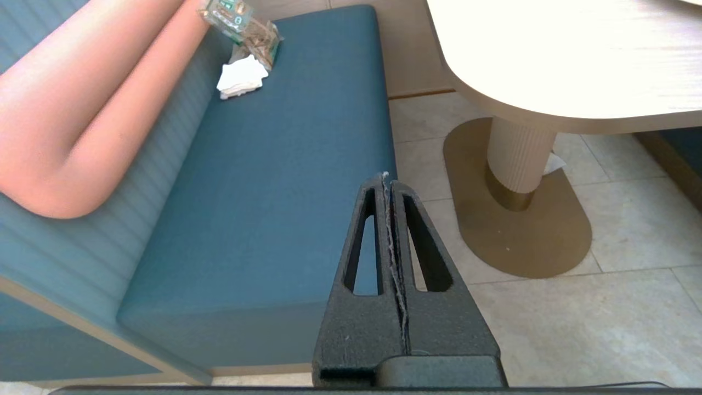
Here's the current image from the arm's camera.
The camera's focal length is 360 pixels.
The table pedestal has a width of 0.413 meters.
